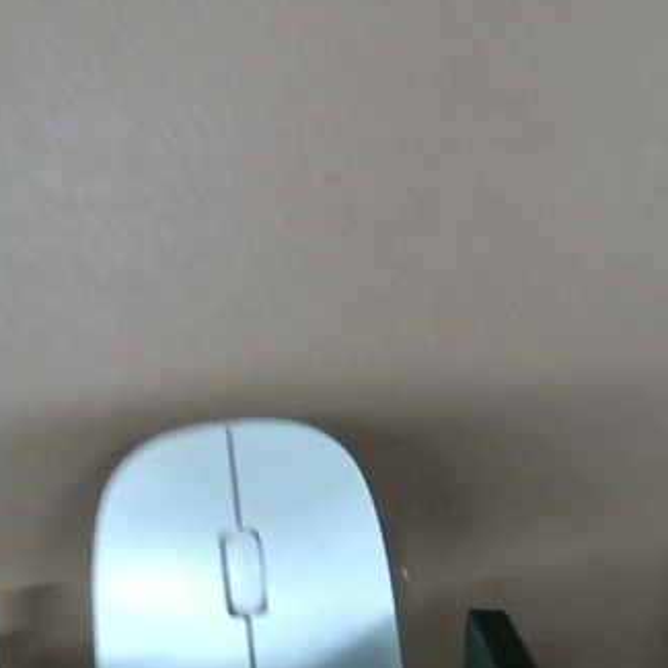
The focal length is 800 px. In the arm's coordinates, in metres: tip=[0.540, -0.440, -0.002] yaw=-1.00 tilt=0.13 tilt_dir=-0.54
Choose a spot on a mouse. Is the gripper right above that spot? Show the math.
Mouse: pixel (245, 625)
Going straight down, the gripper lands at: (231, 628)
Gap right in the image ≈ 0.002 m
Gap up in the image ≈ 0.007 m
Image right, in the arm's axes = (cos(yaw), sin(yaw)) = (cos(-1.00), sin(-1.00)) = (0.540, -0.841)
Image up, in the arm's axes = (-sin(yaw), cos(yaw)) = (0.841, 0.540)
Move = gap right · image right + gap up · image up = 0.002 · (0.540, -0.841) + 0.007 · (0.841, 0.540) = (0.007, 0.002) m
New position = tip + move = (0.540, -0.440) + (0.007, 0.002) = (0.547, -0.438) m
Distance to move = √(0.007² + 0.002²) = 0.007 m
Lined up (within 0.02 m)? 0.007 < 0.02, so yes
